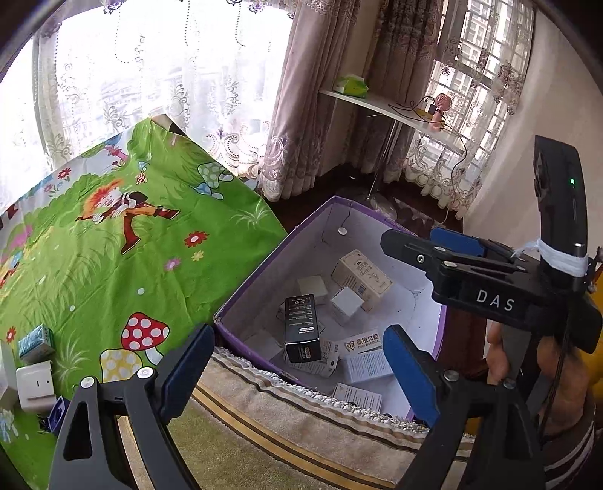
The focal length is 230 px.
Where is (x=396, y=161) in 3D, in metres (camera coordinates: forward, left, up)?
(1.456, -0.709, 0.714)

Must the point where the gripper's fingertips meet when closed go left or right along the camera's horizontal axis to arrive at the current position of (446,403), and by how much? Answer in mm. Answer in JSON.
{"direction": "right", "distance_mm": 48}

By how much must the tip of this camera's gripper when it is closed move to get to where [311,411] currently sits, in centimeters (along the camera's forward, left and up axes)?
(1.3, -1.1, -7.5)

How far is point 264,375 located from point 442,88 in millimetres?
1874

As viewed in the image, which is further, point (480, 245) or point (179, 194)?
point (179, 194)

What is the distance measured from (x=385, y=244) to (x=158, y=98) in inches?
30.61

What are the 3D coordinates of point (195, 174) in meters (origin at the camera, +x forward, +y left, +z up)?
(0.358, 0.179, 0.150)

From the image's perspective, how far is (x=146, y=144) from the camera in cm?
38.5

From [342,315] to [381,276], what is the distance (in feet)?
0.320

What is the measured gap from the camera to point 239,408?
0.459ft

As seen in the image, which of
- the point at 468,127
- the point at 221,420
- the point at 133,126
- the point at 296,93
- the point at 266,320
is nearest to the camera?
the point at 221,420

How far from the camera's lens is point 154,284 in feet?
0.812

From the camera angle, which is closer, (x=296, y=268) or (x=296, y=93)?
(x=296, y=268)

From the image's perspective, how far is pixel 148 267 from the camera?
0.260 meters

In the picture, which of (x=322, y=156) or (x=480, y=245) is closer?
(x=480, y=245)

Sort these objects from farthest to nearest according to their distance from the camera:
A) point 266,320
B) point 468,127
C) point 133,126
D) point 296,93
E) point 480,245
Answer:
point 468,127, point 296,93, point 133,126, point 266,320, point 480,245

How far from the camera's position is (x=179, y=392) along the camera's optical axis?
0.218ft

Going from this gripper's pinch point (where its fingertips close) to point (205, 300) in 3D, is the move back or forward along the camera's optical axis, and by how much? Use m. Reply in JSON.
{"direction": "forward", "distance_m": 0.116}

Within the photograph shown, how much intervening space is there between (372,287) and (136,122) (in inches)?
30.36

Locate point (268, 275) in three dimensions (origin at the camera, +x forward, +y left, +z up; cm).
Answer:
(31.0, 3.9, -2.0)

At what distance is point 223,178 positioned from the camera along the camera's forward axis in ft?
1.160

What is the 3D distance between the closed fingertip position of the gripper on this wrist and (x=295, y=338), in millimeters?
135

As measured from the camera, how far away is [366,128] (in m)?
1.386

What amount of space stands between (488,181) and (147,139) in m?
1.829

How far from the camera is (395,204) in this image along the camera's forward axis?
61.70 inches

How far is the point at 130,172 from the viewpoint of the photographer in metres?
0.398
